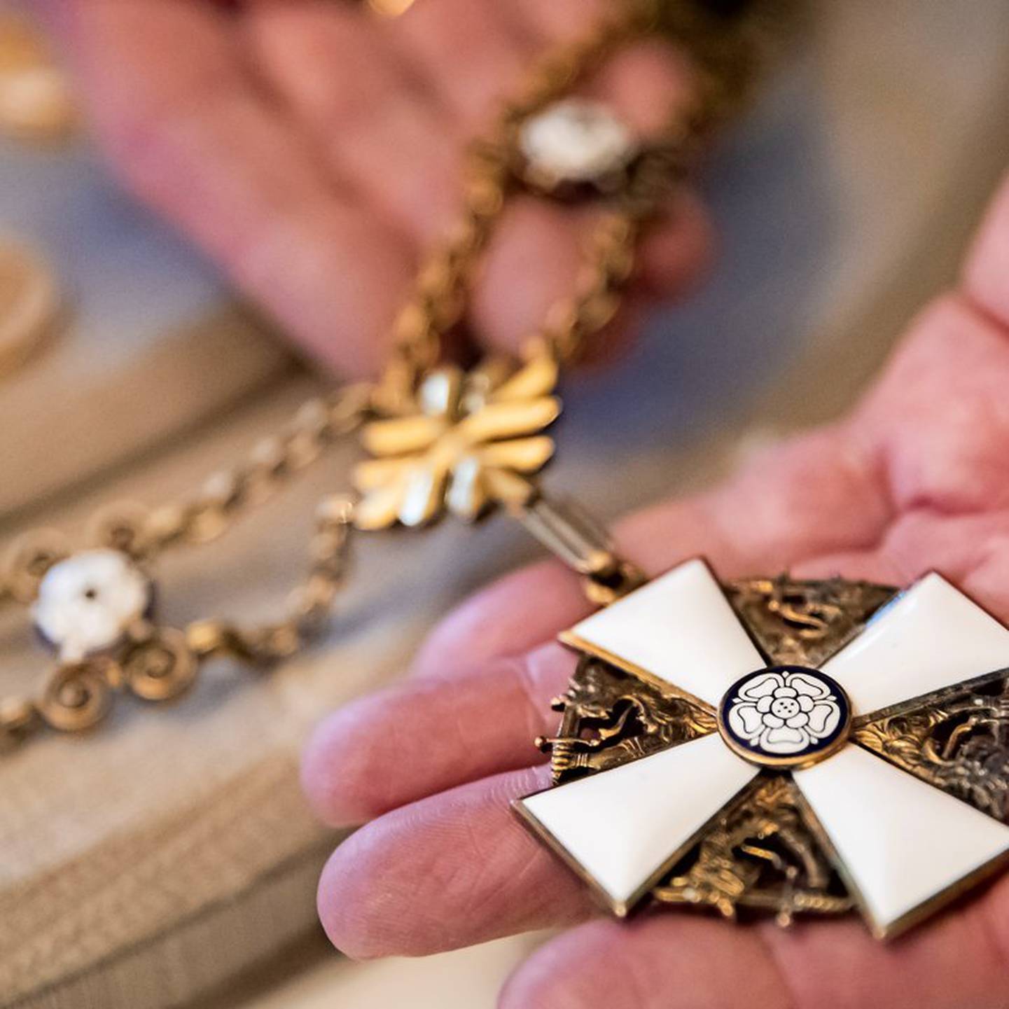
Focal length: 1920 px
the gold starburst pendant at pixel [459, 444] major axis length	3.6 centimeters.
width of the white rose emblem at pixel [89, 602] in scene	1.7 centimeters.
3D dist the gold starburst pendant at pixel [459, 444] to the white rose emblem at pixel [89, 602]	6.0 centimeters.
